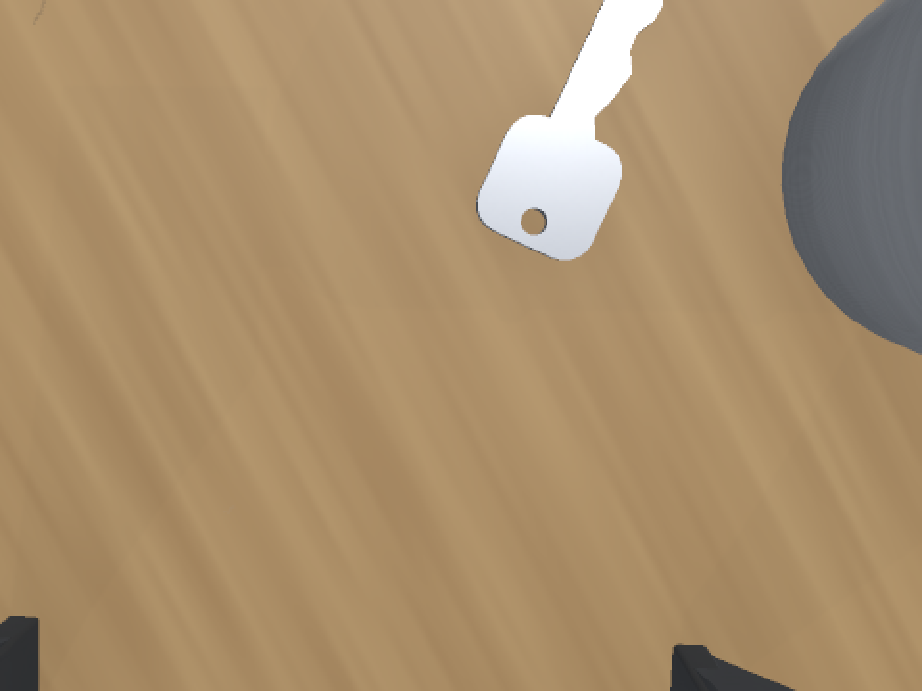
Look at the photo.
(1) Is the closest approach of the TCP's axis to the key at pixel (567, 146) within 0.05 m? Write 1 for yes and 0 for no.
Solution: 0
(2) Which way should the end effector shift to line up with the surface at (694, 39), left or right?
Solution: Right.
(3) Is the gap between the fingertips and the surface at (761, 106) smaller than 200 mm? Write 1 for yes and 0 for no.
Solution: 1
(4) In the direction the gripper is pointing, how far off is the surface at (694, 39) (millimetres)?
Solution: ~6 mm.
